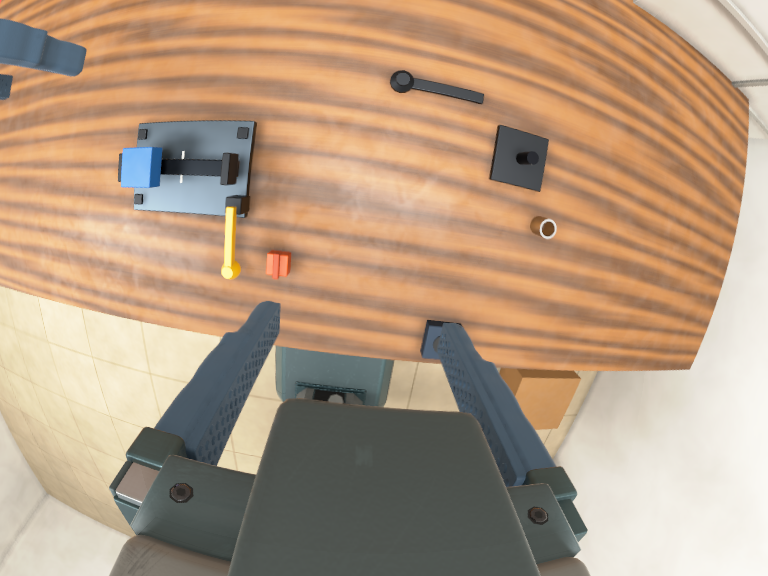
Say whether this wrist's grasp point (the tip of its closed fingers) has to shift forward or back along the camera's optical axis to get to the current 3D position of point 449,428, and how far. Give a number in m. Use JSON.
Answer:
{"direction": "back", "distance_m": 0.122}

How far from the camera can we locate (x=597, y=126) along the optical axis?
1.526 feet

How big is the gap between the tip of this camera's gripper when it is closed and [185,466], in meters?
0.120

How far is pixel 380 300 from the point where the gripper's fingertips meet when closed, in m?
0.383

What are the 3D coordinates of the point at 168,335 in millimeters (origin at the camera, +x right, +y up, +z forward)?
(-1096, -242, 1470)

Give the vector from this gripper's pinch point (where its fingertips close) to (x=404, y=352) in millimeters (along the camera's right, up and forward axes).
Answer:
(47, -93, 417)

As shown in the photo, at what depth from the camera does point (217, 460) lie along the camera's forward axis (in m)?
0.081

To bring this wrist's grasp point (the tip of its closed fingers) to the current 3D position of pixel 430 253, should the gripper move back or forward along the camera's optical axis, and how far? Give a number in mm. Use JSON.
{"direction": "forward", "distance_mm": 362}

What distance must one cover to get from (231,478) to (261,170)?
0.498m

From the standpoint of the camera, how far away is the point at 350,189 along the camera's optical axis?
0.490 meters

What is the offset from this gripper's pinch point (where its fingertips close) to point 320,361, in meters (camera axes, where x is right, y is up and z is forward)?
(-0.230, -0.260, 1.085)

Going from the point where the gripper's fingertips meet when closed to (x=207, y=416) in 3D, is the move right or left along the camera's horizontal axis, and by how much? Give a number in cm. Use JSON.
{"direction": "left", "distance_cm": 3.6}

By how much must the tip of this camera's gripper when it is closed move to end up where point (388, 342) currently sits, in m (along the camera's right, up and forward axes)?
(0.019, -0.074, 0.409)

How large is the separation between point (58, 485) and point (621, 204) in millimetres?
4901

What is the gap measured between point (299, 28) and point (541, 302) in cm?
61.5

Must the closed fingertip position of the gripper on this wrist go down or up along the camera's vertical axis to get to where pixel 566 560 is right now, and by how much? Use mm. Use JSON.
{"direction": "down", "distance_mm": 29}

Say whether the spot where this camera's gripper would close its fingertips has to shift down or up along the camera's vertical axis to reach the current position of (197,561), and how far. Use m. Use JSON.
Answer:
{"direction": "down", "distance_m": 0.021}

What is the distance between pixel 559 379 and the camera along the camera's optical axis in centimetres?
140.2

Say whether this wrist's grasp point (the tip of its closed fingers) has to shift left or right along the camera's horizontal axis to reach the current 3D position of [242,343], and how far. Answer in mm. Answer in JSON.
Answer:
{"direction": "left", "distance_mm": 41}

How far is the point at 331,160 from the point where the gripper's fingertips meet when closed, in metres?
0.378
